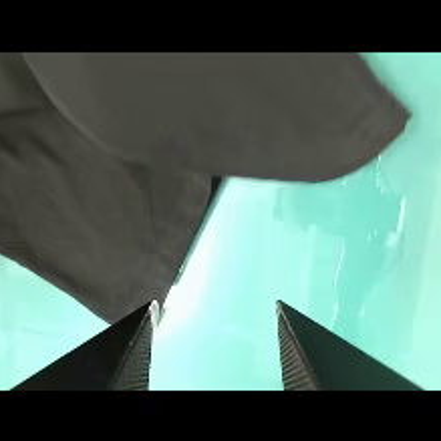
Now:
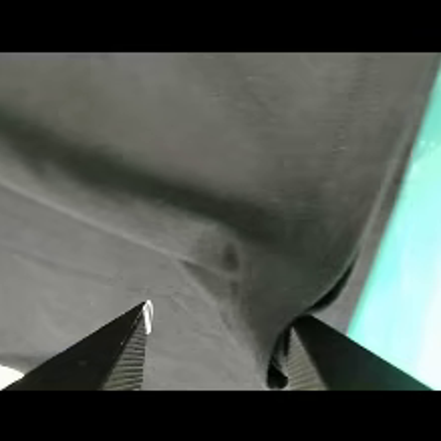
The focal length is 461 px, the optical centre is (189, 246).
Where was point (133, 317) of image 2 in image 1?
on the gripper
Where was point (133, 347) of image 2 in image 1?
on the gripper
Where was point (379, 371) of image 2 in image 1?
on the gripper
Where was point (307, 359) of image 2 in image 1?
on the gripper
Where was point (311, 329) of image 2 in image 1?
on the gripper
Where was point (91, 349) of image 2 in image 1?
on the gripper
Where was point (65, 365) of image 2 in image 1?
on the gripper
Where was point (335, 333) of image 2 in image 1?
on the gripper
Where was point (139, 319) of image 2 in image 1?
on the gripper
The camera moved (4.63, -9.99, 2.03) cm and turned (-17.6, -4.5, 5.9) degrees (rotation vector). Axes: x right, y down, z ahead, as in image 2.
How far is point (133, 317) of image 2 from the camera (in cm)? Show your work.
Same point in image 1: it moves with the camera, so can't triangulate
Depth ≈ 14.9 cm
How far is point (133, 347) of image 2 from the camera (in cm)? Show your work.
Same point in image 1: it moves with the camera, so can't triangulate
Depth ≈ 14.5 cm
